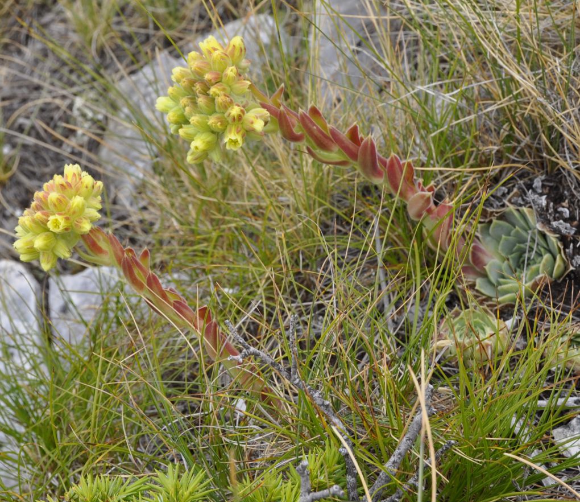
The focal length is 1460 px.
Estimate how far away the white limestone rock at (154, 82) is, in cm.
100.8
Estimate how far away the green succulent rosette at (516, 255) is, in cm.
76.5
